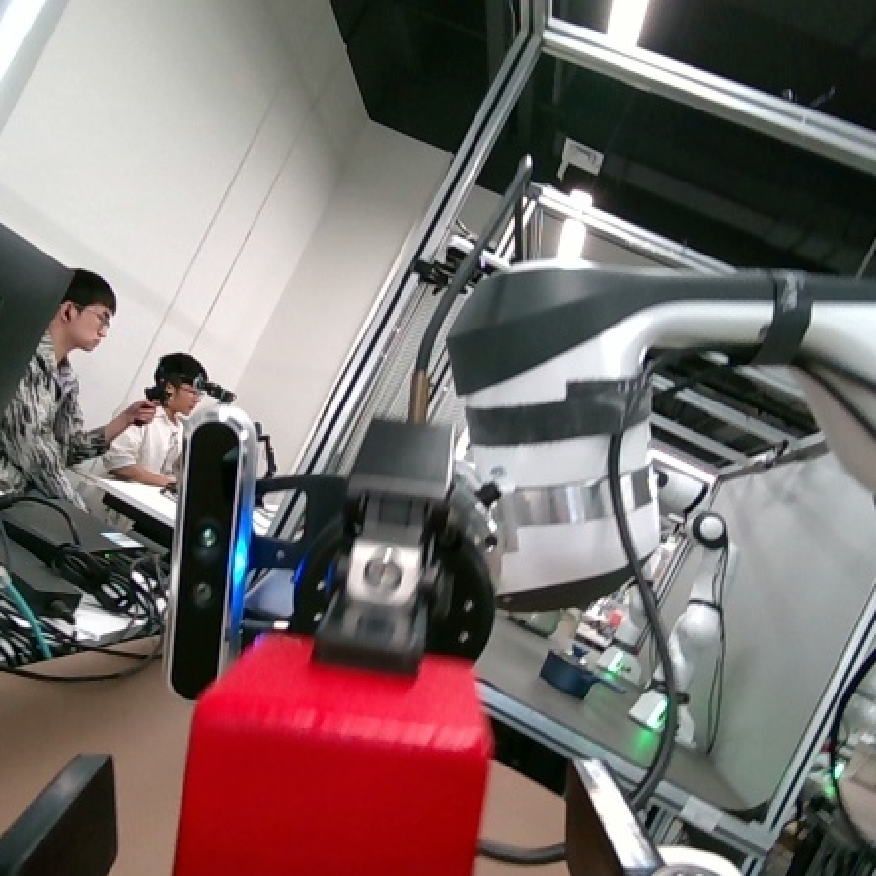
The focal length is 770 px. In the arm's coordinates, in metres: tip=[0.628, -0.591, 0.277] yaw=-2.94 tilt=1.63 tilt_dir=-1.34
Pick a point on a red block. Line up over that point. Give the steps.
Red block: pixel (328, 809)
Where the gripper would land: (344, 771)
Offset right in the picture ≈ -0.005 m
Offset up in the picture ≈ -0.044 m
Picture right, in the arm's axes = (cos(yaw), sin(yaw)) = (cos(-2.94), sin(-2.94)) = (-0.980, -0.200)
Picture up, in the arm's axes = (-sin(yaw), cos(yaw)) = (0.200, -0.980)
Move = offset right × picture right + offset up × picture up = -0.005 × (-0.980, -0.200) + (-0.044) × (0.200, -0.980) = (-0.004, 0.044) m
Goal = tip + move = (0.628, -0.591) + (-0.004, 0.044) = (0.624, -0.547) m
Distance to move = √((-0.004)² + 0.044²) = 0.044 m
Lined up before the move (within 0.02 m)? 0.044 ≥ 0.02, so no
